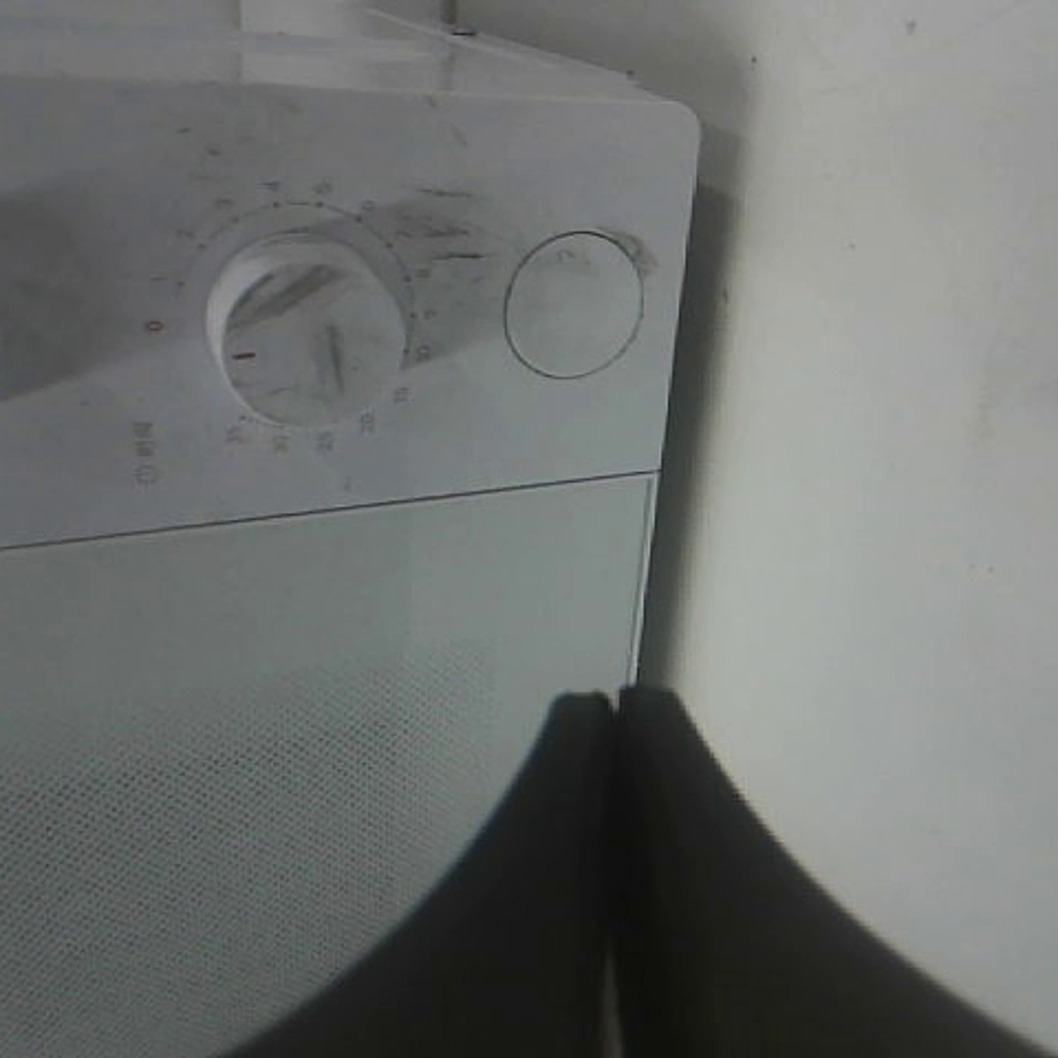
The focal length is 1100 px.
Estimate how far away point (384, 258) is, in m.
0.235
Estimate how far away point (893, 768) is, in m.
0.240
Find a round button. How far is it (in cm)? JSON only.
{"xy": [576, 292], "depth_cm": 25.8}
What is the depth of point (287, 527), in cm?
25.2
